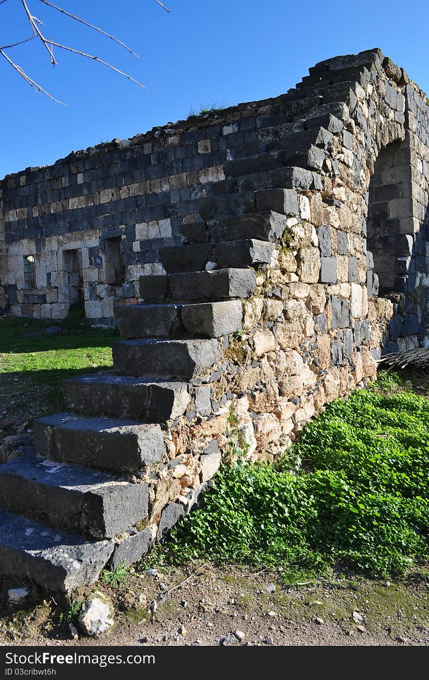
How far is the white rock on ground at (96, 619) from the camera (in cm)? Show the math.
Edge pixels: (96, 596), (96, 637)
True size ≈ 20.1 cm
Size in the image = 637 − 596 = 41 px
Focal length ≈ 540 px
Distance = focal length × true size ÷ size in the image = 540 × 20.1 ÷ 41 = 264.7 cm
